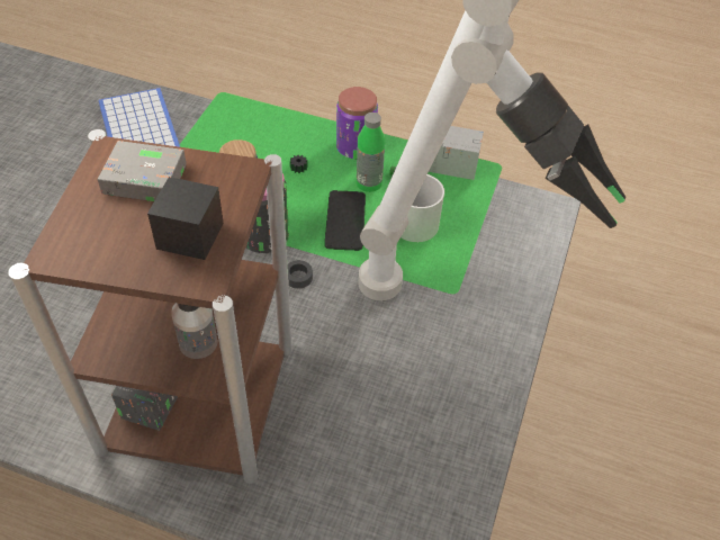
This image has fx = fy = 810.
Looking through the camera, point (x=444, y=163) is about 1.58 meters away.
Subtracting the depth of the box @ (x=140, y=170) from that of the jar @ (x=352, y=117) gives 0.59 meters.
Point (x=169, y=158) has a depth from the camera of 0.97 meters.
The phone @ (x=344, y=219) appears at a camera distance of 1.51 meters.
Measured from the camera, the bottle @ (x=195, y=330) is 1.01 meters away.
The phone @ (x=344, y=219) and the jar @ (x=352, y=117) are 0.20 meters apart.
Of point (x=431, y=188) and point (x=676, y=375), the more remote from the camera is point (x=676, y=375).
The nearer to the camera, of point (x=61, y=362) and point (x=444, y=345), is point (x=61, y=362).
